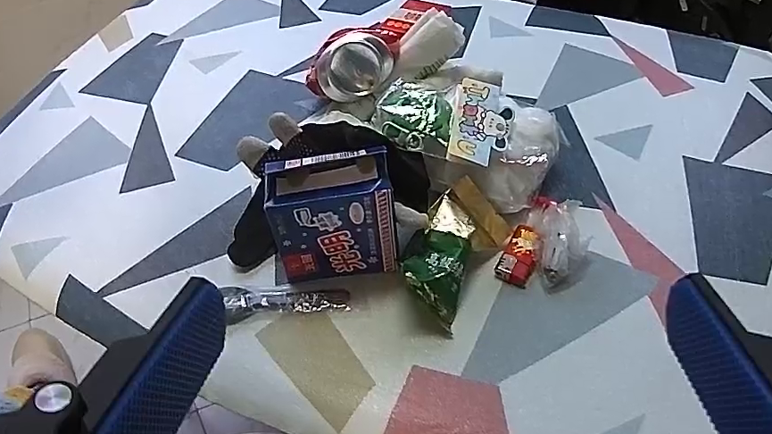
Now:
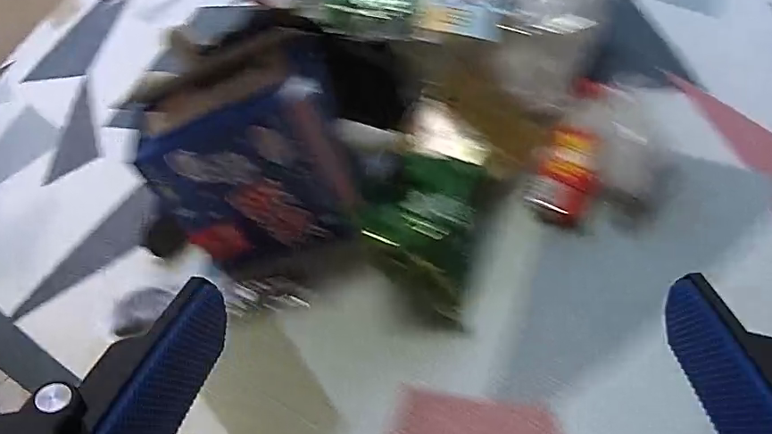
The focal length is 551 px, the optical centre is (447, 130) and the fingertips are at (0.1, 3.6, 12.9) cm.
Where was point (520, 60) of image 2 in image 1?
[501, 179]
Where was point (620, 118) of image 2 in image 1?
[557, 223]
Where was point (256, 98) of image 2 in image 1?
[355, 185]
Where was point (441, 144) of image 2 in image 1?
[448, 224]
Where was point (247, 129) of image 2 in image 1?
[346, 202]
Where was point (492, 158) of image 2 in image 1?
[473, 236]
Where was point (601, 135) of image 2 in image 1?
[543, 232]
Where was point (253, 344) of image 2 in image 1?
[313, 333]
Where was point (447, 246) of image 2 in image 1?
[449, 288]
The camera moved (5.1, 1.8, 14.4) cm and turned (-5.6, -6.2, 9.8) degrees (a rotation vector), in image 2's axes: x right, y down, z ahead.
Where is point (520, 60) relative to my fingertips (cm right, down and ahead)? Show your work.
In image 1: (501, 179)
Lens distortion: small
Corrected for the turn = (501, 179) rotated by (5.6, 6.2, -9.8) degrees = (565, 110)
Shift in y = 110 - 60 = 50 px
Pixels from centre = 110 - 130 = -20 px
Depth = (focal length * move down - pixels from centre * move ahead) / shift = (551 * 1.8 - (-20) * 14.4) / 50 = (991.8 - (-288)) / 50 = 1279.8 / 50 = 25.6 cm
Right of the camera = (x - centre x) * depth / focal length = (520 - 447) * 25.6 / 551 = 3.4 cm
Down from the camera = (y - centre y) * depth / focal length = (60 - 130) * 25.6 / 551 = -3.3 cm
From the fingertips = (right, down, depth) - fingertips = (3.4, -3.3, 25.6) - (0.1, 3.6, 12.9) = (3.3, -6.9, 12.7) cm
Is that point where the fingertips would close? no
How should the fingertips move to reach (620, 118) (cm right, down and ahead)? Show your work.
In image 1: (557, 223)
Lens distortion: too large to triangulate
Depth by eye ≈ 24.2 cm
Right of the camera ≈ 7.9 cm
Down from the camera ≈ -0.6 cm
From the fingertips = (right, down, depth) - fingertips = (7.9, -0.6, 24.2) - (0.1, 3.6, 12.9) = (7.8, -4.2, 11.3) cm
Is that point where the fingertips would close? no
